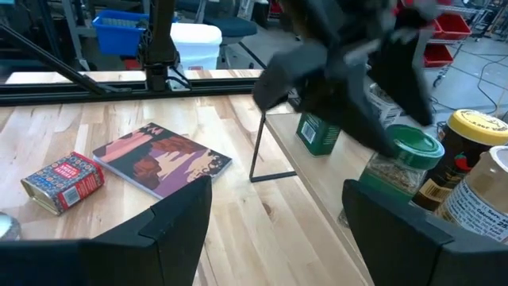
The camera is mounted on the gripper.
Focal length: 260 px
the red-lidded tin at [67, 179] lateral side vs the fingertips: Left
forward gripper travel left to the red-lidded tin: 241 millimeters
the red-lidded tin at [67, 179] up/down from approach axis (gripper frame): Down 128 millimeters
